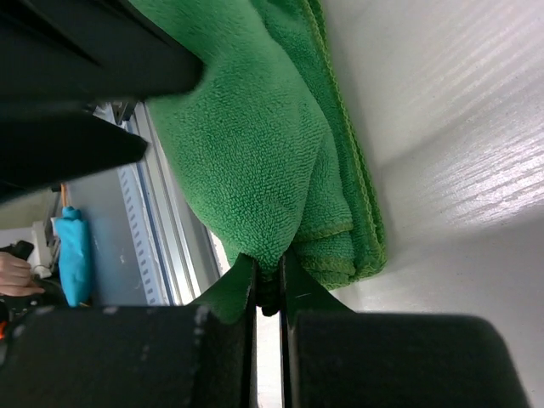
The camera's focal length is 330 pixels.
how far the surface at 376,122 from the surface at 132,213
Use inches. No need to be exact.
13 inches.
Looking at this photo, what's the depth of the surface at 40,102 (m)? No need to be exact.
0.09 metres.
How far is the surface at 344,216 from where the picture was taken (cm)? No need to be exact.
14 centimetres.
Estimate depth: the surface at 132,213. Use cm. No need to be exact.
39 centimetres.
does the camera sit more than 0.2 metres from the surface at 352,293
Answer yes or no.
No.
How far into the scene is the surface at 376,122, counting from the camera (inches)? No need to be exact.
6 inches.
